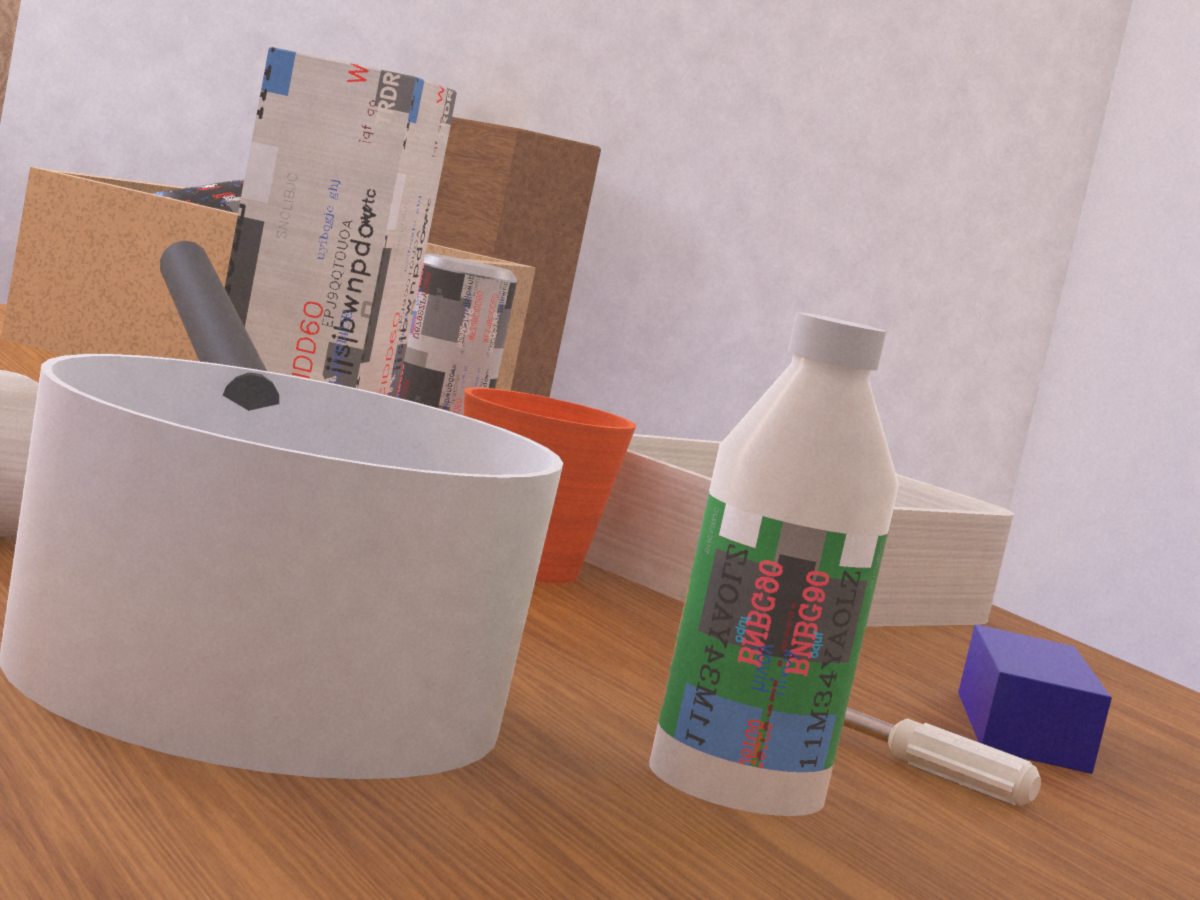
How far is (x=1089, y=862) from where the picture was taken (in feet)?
2.119

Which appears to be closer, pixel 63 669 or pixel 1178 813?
pixel 63 669

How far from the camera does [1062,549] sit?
405.5cm

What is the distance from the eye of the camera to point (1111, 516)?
394.2 cm

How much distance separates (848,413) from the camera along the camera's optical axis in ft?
2.025

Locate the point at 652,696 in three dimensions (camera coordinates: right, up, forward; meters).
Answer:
(0.020, -0.095, 0.741)

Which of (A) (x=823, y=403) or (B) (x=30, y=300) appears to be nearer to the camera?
(A) (x=823, y=403)

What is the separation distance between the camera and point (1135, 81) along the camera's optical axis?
4032mm

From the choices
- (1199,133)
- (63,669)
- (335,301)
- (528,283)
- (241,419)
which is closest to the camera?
(63,669)

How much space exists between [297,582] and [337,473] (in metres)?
0.034

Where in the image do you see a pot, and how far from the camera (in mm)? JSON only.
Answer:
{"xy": [269, 558], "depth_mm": 550}

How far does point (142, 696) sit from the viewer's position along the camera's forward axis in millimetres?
560

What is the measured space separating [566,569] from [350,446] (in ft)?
0.728

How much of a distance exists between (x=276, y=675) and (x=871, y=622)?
47.2 centimetres

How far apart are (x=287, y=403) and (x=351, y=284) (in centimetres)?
16.1

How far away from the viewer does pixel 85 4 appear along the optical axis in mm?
3101

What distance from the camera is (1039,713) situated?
0.764 m

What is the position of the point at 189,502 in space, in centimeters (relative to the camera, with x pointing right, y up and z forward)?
(-11.7, -1.5, 54.9)

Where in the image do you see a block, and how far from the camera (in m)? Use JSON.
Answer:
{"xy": [1033, 699], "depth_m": 0.764}
